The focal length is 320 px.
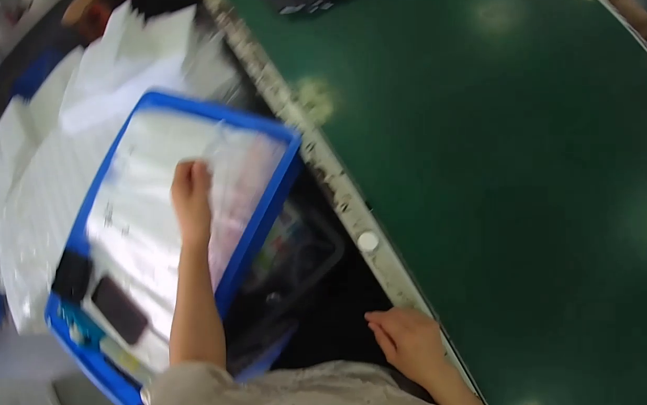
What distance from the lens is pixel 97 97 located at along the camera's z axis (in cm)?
63.6

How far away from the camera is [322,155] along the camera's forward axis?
516 mm

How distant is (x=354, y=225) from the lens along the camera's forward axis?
0.480 m

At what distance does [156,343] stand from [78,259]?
259 mm

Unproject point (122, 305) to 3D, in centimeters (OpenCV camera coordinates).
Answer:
(-39.4, 20.2, 52.0)

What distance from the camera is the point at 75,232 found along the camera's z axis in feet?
1.779

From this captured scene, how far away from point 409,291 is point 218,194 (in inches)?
12.21

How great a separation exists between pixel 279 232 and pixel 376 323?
14.15 inches

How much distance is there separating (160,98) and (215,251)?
384mm

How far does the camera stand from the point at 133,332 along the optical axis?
0.505m

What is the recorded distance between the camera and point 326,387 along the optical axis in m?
0.318

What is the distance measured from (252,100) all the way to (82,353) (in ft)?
2.348

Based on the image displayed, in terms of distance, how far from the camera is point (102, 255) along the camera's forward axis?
0.542 meters

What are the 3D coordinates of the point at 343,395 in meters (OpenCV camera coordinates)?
(0.022, 0.206, 0.300)

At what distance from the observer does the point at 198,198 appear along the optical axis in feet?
1.394

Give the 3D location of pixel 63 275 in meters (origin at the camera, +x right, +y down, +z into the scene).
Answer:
(-0.569, 0.160, 0.522)

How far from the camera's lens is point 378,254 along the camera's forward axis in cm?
46.2
